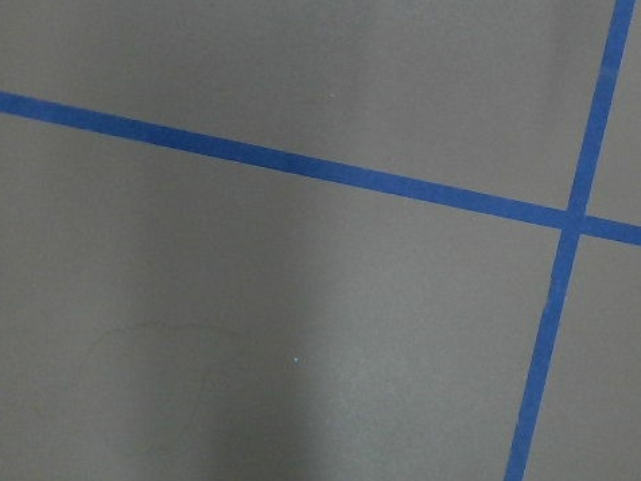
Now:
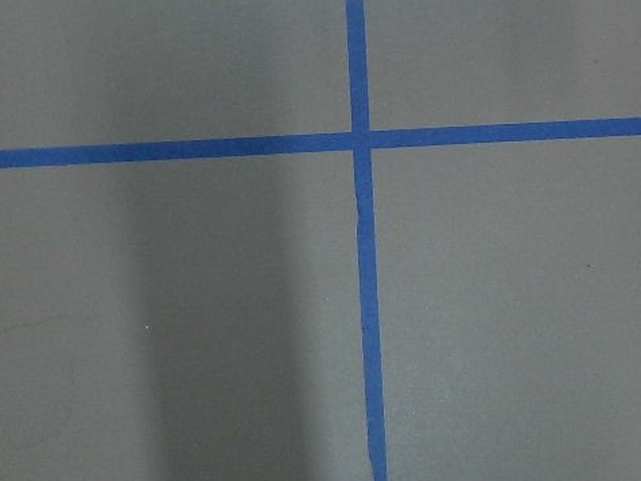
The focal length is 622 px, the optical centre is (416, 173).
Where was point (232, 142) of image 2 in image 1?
[442, 188]
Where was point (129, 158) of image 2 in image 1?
[331, 177]
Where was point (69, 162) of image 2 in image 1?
[266, 165]
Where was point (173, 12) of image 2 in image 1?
[420, 39]
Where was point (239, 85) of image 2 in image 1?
[465, 132]
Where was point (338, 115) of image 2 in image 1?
[558, 191]
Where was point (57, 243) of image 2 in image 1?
[229, 246]
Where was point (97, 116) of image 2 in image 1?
[310, 125]
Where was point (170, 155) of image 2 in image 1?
[374, 186]
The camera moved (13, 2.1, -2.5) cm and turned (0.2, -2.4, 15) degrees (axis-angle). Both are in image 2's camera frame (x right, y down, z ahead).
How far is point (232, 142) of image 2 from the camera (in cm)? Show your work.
In image 1: (442, 188)
Lens distortion: small
With the camera's turn undone = (442, 188) rotated by (-0.2, 2.4, -15) degrees = (471, 180)
Parallax in x = 471 − 232 = 239 px
Pixels from centre = 471 − 416 = 55 px
Depth = (focal length × move right − pixels from centre × move ahead) / parallax = (622 × 13 − 55 × (-2.5)) / 239 = (8086 − (-137.5)) / 239 = 8223.5 / 239 = 34.4 cm
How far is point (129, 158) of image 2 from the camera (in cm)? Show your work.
In image 1: (331, 177)
Lens distortion: small
With the camera's turn undone = (331, 177) rotated by (-0.2, 2.4, -15) degrees = (361, 198)
Parallax in x = 361 − 129 = 232 px
Pixels from centre = 361 − 416 = -55 px
Depth = (focal length × move right − pixels from centre × move ahead) / parallax = (622 × 13 − (-55) × (-2.5)) / 232 = (8086 − 137.5) / 232 = 7948.5 / 232 = 34.3 cm
